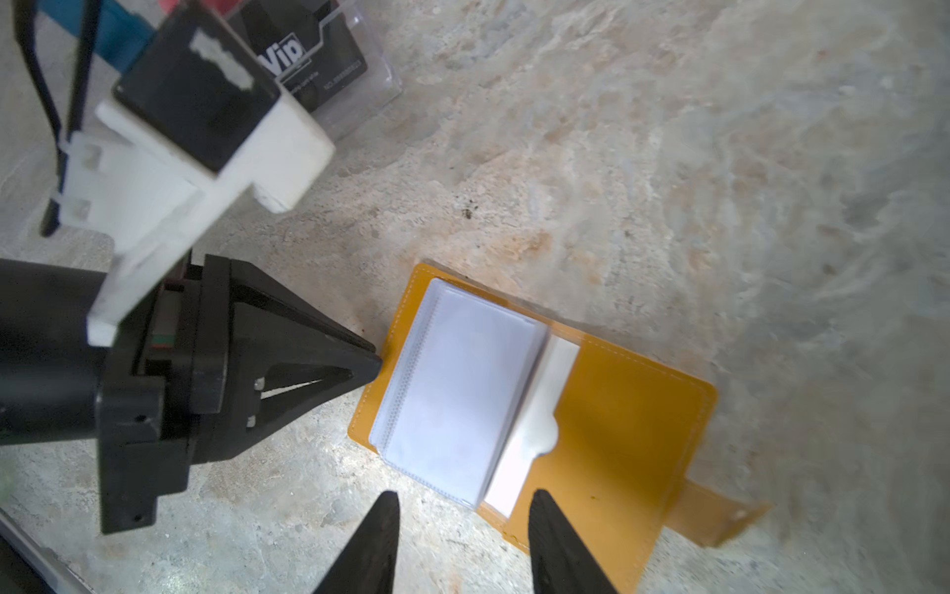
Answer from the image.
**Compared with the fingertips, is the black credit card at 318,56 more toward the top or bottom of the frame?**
Top.

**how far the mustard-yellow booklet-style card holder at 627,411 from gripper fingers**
10.0 cm.

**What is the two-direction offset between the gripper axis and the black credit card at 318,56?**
8.1 cm left, 13.0 cm up.

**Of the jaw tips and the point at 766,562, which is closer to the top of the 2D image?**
The jaw tips.

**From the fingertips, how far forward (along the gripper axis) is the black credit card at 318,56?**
18.6 cm.

